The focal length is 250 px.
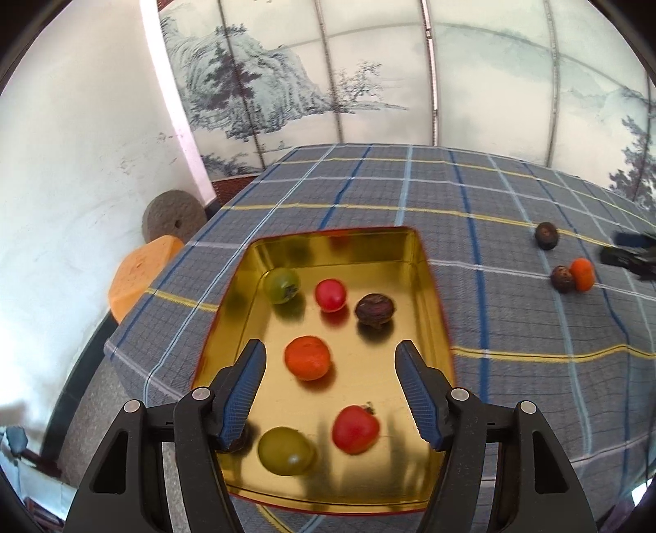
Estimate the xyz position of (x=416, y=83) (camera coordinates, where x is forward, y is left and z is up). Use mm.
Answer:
(675, -321, 712)

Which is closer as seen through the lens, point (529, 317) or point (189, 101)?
point (529, 317)

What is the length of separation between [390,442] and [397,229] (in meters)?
0.188

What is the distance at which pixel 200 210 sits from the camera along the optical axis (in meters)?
1.476

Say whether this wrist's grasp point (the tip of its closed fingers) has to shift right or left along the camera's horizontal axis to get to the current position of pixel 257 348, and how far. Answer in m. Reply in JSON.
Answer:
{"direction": "left", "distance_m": 0.030}

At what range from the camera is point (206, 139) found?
1.284m

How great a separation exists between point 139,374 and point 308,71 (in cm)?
125.9

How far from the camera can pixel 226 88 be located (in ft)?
3.280

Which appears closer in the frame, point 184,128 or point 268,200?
point 268,200

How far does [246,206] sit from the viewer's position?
43.1 cm

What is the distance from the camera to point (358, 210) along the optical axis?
0.361 meters

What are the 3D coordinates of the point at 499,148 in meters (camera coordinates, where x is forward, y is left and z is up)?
(0.697, -0.647, 0.491)

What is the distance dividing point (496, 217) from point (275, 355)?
34.8 centimetres

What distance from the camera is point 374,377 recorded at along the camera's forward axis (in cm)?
18.8

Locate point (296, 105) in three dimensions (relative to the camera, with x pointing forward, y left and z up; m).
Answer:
(1.021, 0.161, 0.848)

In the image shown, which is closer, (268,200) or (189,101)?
(268,200)

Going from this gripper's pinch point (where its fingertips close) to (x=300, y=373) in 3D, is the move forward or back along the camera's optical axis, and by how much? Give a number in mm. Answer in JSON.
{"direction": "forward", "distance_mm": 46}

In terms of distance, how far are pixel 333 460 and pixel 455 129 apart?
1004mm

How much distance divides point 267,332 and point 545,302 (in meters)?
0.294

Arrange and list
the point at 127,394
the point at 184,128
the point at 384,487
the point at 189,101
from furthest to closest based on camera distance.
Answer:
the point at 184,128 → the point at 189,101 → the point at 127,394 → the point at 384,487

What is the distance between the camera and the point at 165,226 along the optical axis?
1259 mm

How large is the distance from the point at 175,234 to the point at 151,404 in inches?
56.35

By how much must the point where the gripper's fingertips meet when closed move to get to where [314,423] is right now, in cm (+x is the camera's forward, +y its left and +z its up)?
(3.7, 1.1, -7.5)

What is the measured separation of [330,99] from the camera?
3.147 ft

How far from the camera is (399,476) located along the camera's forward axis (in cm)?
12.9

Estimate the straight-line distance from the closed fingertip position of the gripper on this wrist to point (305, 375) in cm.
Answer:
6.2

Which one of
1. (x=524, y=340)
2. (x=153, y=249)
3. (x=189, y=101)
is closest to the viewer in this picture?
(x=524, y=340)
